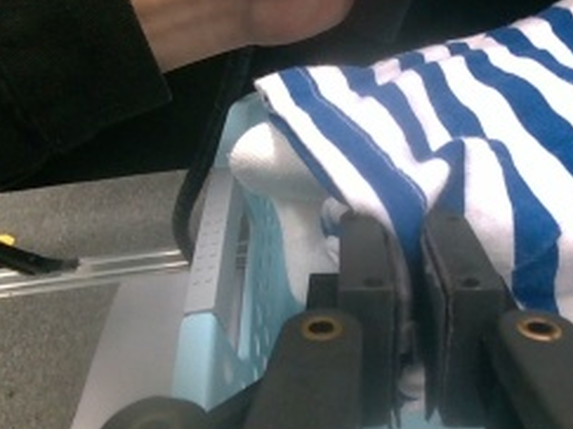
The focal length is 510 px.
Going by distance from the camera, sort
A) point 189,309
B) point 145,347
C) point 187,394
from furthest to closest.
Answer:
1. point 145,347
2. point 189,309
3. point 187,394

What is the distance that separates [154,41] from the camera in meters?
0.191

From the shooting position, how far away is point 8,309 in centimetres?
125.0

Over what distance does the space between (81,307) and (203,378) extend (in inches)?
46.23

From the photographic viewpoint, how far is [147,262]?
1.326m

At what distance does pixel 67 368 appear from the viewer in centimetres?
110.7

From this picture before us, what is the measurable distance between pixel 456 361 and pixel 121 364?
0.218m

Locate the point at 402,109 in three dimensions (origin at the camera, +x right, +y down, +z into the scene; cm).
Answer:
(3.7, -3.4, 16.0)

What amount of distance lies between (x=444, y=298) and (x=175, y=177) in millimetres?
1561

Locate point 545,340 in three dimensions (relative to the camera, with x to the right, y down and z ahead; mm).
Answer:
(35, 17, 64)

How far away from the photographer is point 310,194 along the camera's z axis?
14.6cm

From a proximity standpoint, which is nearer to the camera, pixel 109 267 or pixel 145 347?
pixel 145 347

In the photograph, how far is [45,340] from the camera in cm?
116.8

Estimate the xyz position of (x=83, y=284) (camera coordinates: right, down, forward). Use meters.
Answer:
(-0.474, 0.165, 1.285)

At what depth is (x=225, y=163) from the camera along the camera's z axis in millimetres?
232

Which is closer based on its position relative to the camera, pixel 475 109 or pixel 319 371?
pixel 319 371

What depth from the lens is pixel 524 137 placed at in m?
0.147

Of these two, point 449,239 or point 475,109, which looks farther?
point 475,109

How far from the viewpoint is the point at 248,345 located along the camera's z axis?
0.199 metres

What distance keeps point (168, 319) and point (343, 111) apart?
6.76 inches

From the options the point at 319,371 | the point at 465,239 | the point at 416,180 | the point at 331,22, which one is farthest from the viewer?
the point at 331,22

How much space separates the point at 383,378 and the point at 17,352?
1.247 metres

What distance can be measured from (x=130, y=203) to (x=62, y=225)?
0.606 ft
